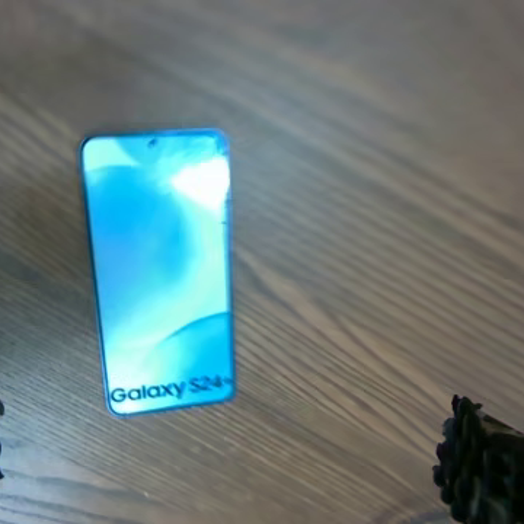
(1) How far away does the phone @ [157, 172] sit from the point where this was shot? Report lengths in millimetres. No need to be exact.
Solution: 249 mm
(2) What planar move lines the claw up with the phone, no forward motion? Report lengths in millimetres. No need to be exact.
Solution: left 35 mm / up 5 mm
